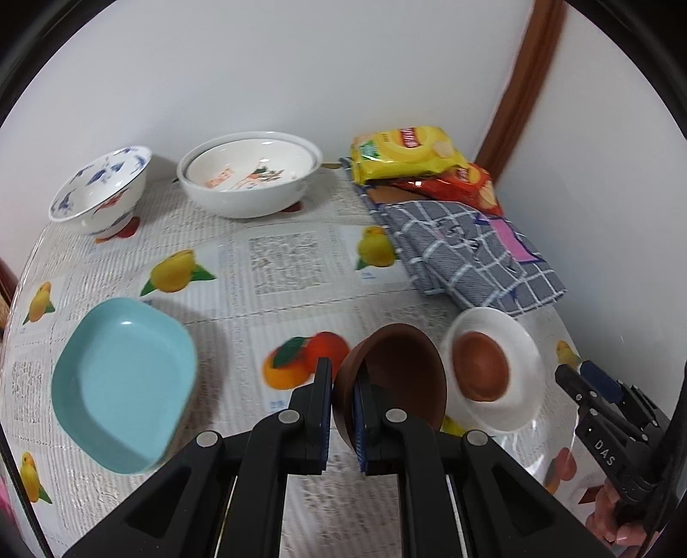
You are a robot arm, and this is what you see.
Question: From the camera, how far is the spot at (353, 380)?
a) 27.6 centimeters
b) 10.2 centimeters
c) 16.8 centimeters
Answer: b

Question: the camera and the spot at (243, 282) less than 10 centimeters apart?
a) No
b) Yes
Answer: a

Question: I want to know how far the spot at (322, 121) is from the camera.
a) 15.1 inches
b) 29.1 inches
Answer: a

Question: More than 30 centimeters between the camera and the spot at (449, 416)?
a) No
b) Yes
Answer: a

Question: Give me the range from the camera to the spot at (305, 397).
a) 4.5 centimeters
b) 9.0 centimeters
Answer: b

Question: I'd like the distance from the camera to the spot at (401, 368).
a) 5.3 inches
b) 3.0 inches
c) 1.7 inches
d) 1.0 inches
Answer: a

